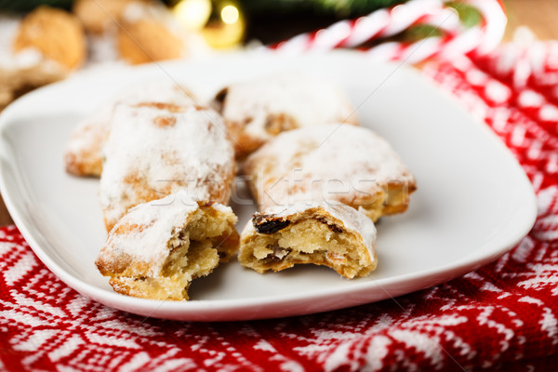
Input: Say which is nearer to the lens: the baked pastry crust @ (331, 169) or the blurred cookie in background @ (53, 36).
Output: The baked pastry crust.
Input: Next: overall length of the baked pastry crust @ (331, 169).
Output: 7.0 cm.
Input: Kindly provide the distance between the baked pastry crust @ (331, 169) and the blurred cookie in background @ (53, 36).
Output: 23.0 cm.
